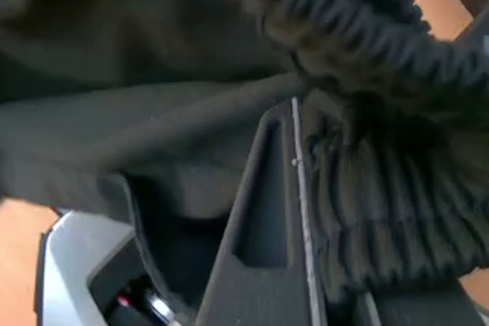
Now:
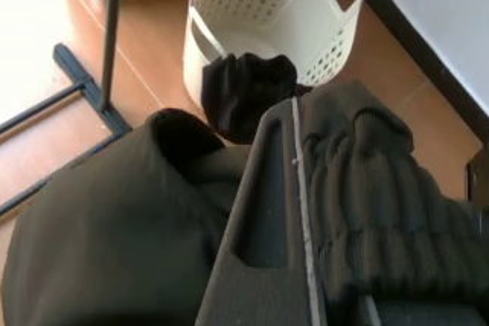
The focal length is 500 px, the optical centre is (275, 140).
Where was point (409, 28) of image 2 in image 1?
out of view
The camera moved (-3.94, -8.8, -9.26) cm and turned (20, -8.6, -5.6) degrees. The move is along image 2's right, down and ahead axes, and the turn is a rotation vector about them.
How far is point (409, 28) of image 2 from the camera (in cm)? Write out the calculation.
Match in image 1: out of view, so can't triangulate
Depth by eye ≈ 166.7 cm
